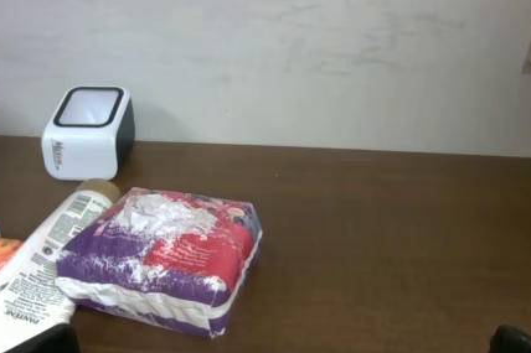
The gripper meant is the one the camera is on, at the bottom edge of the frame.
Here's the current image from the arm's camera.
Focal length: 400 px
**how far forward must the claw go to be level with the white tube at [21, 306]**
Approx. 5.8 in.

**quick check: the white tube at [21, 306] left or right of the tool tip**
Left.

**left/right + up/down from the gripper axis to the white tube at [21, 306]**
Left by 7.0 in, down by 4.3 in.

